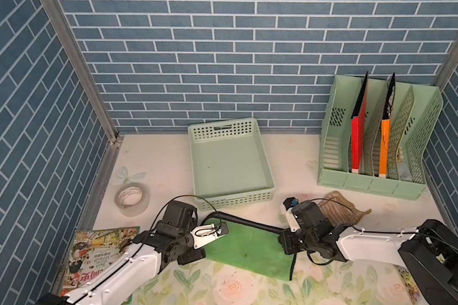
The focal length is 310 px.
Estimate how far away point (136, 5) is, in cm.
88.8
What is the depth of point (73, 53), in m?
0.973
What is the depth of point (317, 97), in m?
1.124
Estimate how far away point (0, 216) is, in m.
0.706
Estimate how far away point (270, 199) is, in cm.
102.2
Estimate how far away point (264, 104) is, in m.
1.160
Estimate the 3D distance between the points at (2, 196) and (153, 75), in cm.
56.4
